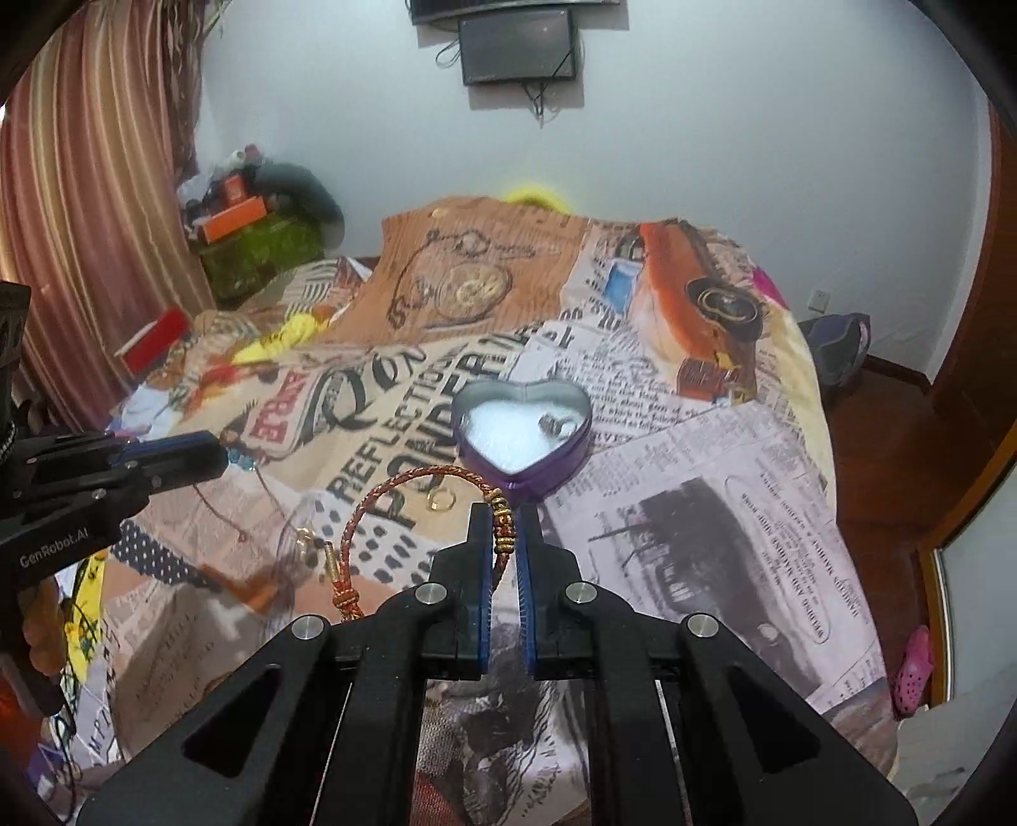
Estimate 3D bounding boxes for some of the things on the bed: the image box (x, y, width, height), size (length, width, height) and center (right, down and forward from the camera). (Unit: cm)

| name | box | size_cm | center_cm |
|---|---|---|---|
| purple heart-shaped box | [452, 380, 140, 125] | [10.0, 9.4, 2.8] | [1.2, 1.5, 27.6] |

